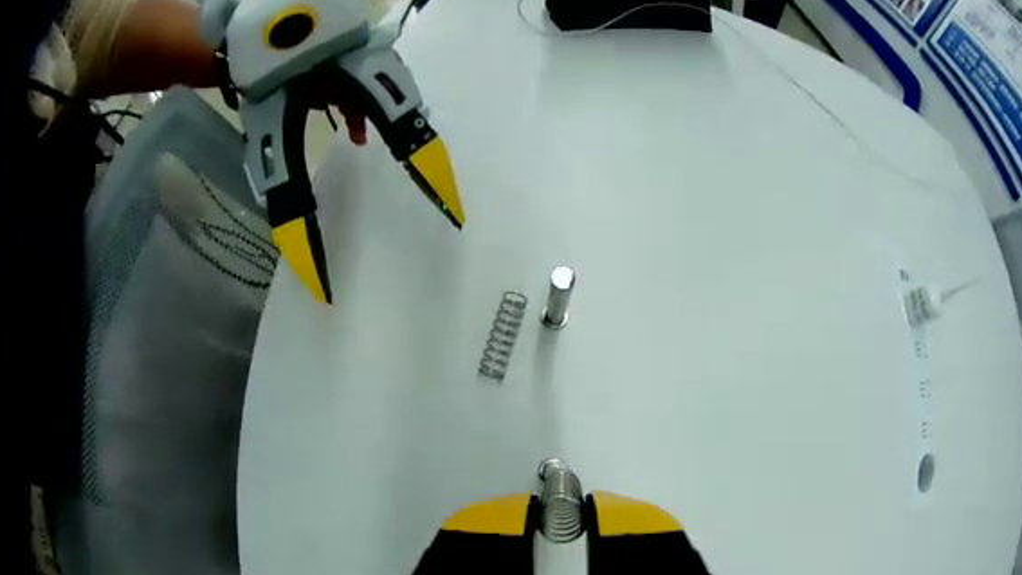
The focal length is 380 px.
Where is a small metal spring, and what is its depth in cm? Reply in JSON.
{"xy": [511, 310], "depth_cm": 23.4}
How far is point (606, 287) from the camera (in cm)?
24.9
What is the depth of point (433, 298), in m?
0.235
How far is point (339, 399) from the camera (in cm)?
20.7
